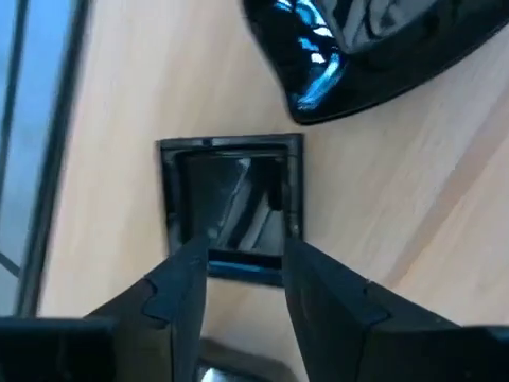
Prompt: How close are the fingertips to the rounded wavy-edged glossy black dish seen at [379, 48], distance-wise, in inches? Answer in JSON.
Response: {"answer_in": 3.2}

